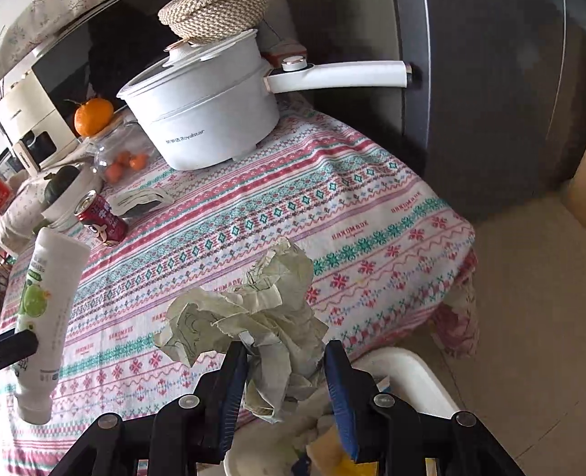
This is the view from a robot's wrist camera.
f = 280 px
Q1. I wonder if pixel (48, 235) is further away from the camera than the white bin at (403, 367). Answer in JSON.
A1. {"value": false}

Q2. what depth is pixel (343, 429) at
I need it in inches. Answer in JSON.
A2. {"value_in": 2.6}

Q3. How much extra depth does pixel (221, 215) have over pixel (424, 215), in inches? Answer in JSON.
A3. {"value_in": 3.5}

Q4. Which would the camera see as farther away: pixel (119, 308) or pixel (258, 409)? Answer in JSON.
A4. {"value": "pixel (119, 308)"}

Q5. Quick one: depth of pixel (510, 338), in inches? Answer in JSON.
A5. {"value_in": 16.7}

